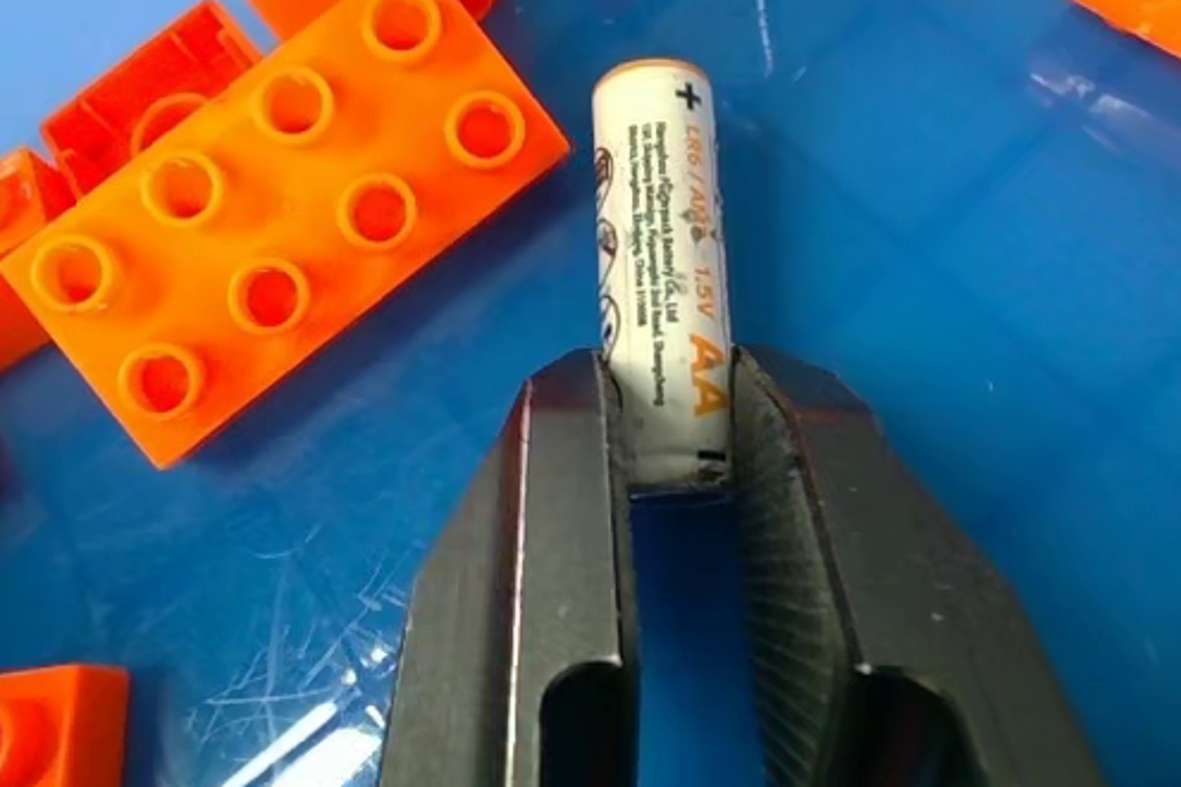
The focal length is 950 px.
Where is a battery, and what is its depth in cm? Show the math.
Position in the image: (664, 277)
Endpoints: (600, 277), (726, 269)
Size in pixels = sqrt((726 - 600)^2 + (277 - 269)^2) = 126 px
True size: about 1.3 cm
Depth = focal length * true size / size in pixels = 950 * 1.3 / 126 = 9.8 cm
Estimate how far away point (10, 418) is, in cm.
12.8
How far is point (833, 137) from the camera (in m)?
0.116
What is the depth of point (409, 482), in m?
0.109
